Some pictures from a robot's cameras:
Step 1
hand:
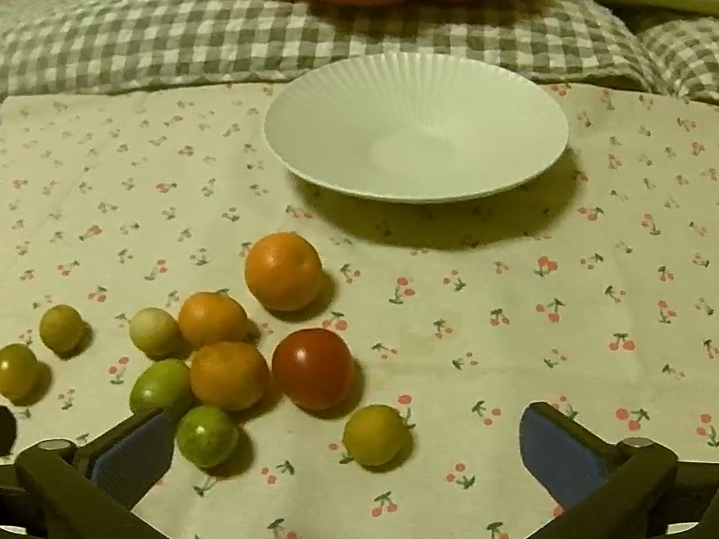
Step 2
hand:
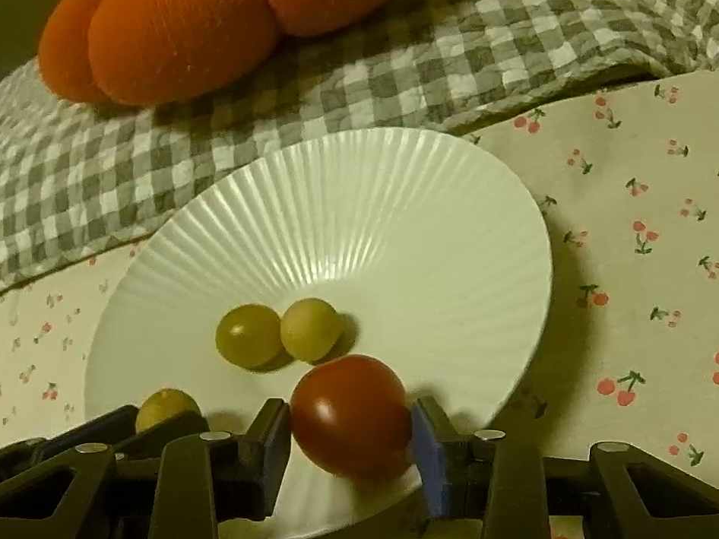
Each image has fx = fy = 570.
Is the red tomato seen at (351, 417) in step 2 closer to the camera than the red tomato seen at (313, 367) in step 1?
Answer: Yes
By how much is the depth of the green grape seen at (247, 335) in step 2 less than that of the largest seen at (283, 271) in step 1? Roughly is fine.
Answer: 5cm
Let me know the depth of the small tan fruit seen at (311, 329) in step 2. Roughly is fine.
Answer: 24cm
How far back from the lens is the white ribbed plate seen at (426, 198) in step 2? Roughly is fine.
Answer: 26cm
